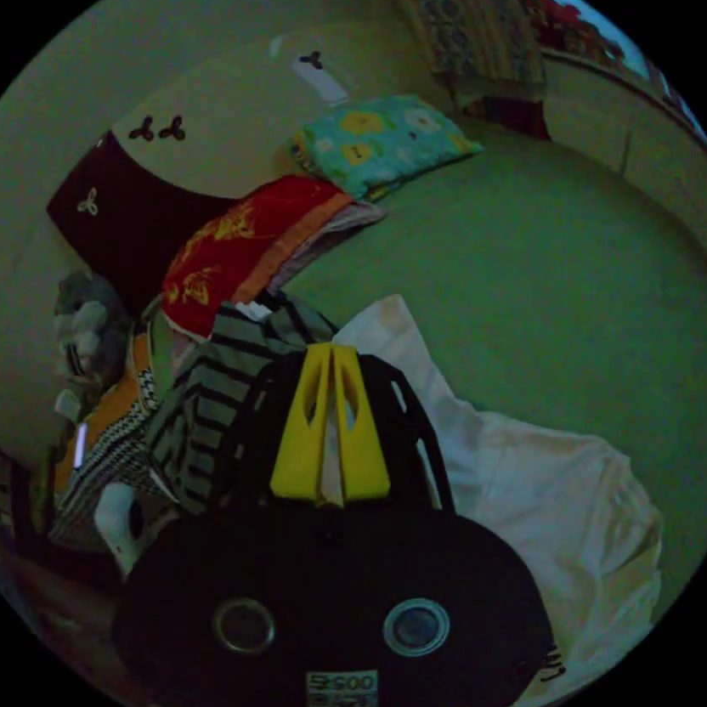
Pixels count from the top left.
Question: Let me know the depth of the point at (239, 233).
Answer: 22.4 inches.

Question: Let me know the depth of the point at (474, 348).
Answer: 14.7 inches.

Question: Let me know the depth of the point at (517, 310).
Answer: 14.9 inches.

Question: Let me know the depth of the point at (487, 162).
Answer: 25.5 inches.

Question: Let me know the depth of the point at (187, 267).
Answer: 22.4 inches.

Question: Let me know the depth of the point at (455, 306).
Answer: 16.6 inches.

